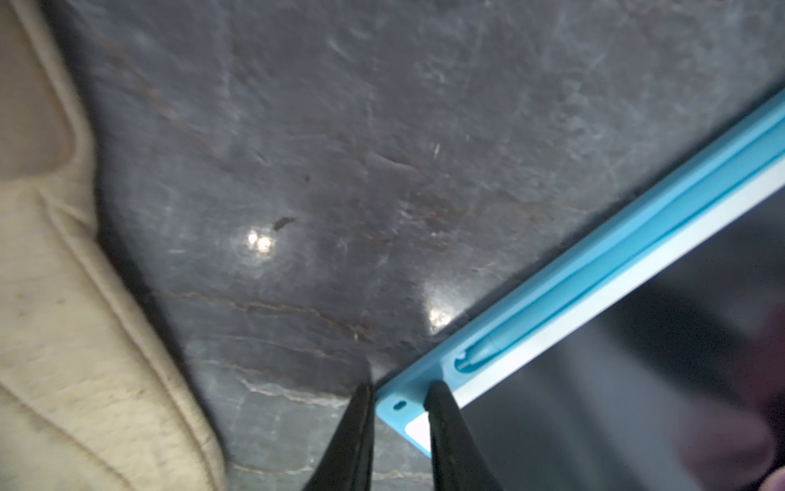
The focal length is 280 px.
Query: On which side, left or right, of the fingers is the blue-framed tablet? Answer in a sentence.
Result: Horizontally, the blue-framed tablet is offset from the gripper to the right.
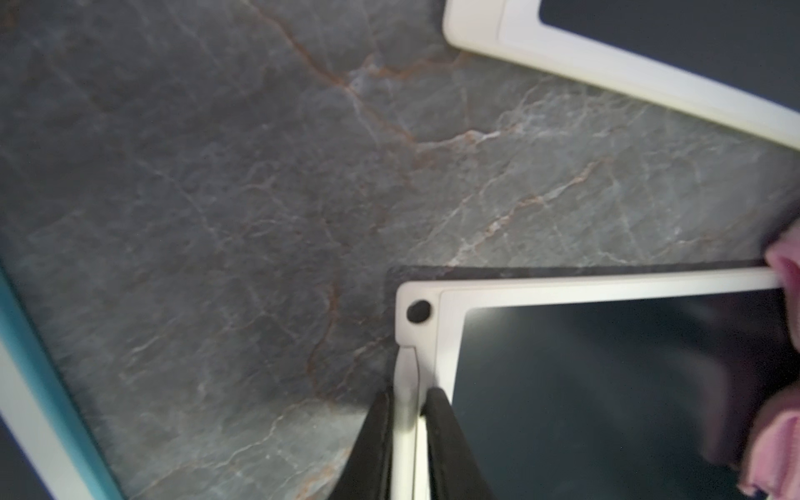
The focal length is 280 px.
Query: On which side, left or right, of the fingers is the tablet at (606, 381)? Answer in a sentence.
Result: Horizontally, the tablet at (606, 381) is offset from the gripper to the right.
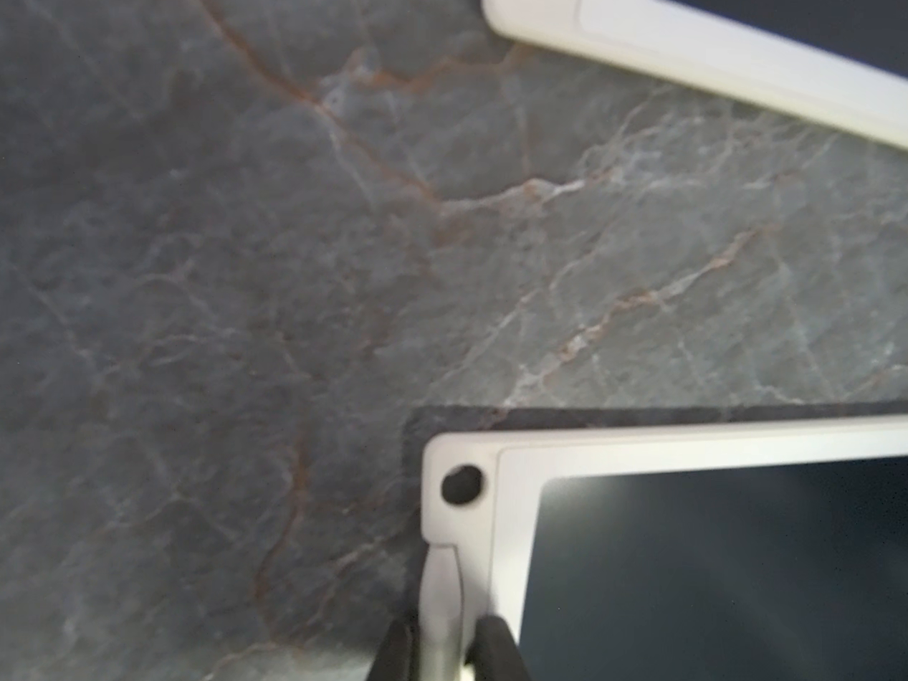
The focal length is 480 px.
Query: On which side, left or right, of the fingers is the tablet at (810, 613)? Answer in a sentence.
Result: Horizontally, the tablet at (810, 613) is offset from the gripper to the right.
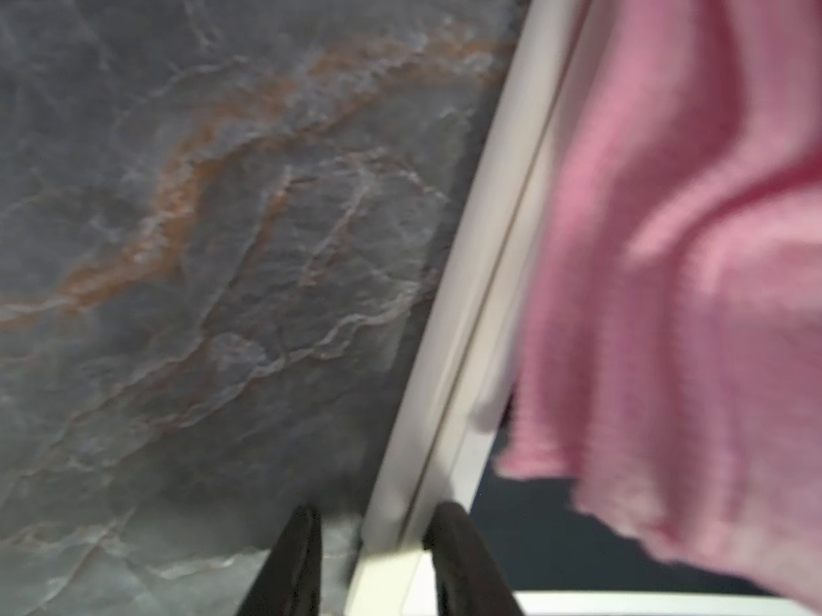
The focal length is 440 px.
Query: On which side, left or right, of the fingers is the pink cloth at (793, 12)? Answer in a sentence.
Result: Horizontally, the pink cloth is offset from the gripper to the right.
